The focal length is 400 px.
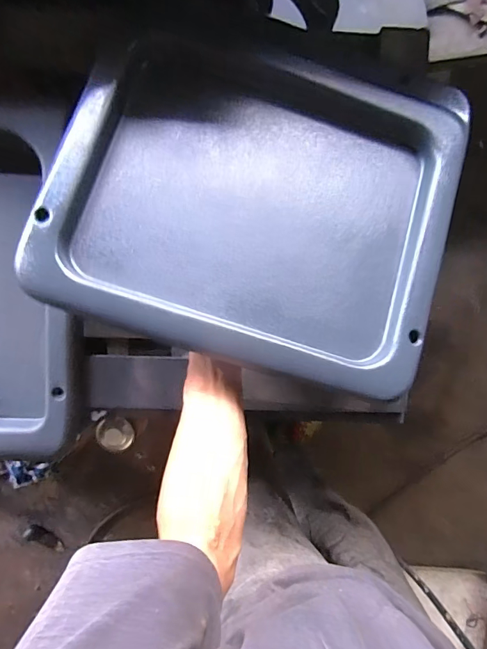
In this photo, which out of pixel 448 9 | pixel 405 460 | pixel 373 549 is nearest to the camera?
pixel 373 549

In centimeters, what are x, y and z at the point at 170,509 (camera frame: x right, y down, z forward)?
(-6.7, 17.2, 36.6)

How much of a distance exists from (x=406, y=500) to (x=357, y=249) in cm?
98.5

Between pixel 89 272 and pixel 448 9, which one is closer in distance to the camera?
pixel 89 272

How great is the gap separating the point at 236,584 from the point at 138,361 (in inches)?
11.46

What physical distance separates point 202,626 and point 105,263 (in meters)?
0.333

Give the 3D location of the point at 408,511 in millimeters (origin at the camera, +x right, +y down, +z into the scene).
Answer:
(494, 557, 1138)

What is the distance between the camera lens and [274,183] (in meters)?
0.460

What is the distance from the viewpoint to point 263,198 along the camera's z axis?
455 mm

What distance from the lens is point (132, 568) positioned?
296mm

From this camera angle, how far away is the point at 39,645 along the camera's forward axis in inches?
9.15

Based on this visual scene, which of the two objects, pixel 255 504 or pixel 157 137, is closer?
pixel 157 137

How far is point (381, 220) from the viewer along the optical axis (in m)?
0.460

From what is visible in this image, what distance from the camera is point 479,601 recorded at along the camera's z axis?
112.3cm

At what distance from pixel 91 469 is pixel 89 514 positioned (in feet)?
0.434

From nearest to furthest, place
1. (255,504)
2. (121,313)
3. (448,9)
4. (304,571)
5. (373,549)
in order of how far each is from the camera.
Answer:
1. (121,313)
2. (304,571)
3. (255,504)
4. (373,549)
5. (448,9)

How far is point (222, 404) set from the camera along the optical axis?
0.419 m

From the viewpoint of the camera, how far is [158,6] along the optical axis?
2.146ft

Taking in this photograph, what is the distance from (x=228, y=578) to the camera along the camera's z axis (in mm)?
353

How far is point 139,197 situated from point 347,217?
0.227 meters

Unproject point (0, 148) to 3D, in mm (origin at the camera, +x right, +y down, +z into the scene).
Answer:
(-295, -212, 528)

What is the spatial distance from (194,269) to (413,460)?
3.280 feet

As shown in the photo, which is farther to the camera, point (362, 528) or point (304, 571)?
point (362, 528)
